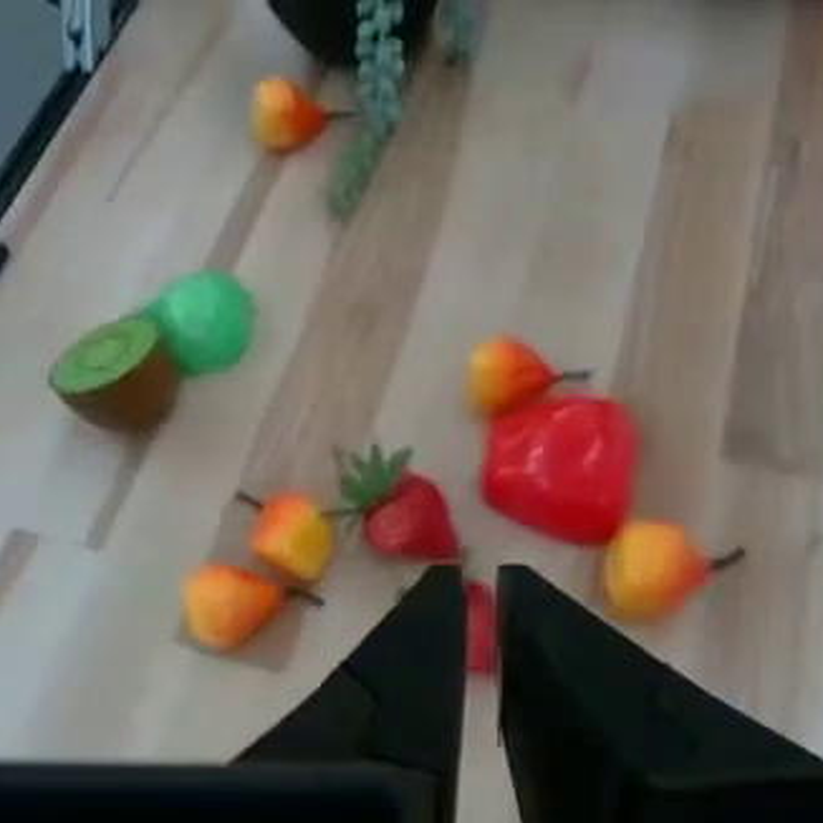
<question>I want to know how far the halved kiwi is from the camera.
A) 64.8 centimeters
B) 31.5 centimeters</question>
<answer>B</answer>
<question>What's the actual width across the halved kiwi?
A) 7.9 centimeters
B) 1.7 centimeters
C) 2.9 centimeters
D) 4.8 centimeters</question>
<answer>D</answer>
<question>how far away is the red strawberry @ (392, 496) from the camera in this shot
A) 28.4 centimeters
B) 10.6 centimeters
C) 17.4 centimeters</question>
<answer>A</answer>
